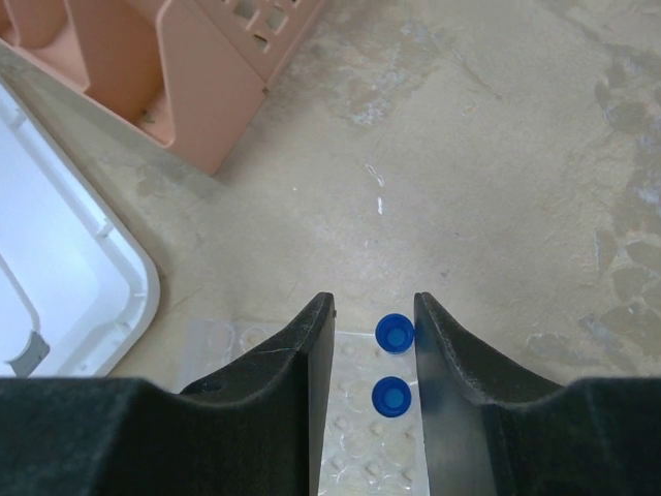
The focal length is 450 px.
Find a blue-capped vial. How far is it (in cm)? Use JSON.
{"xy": [392, 395], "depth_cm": 14.7}
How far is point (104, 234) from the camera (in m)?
0.286
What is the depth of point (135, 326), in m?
0.265
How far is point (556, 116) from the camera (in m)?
0.237
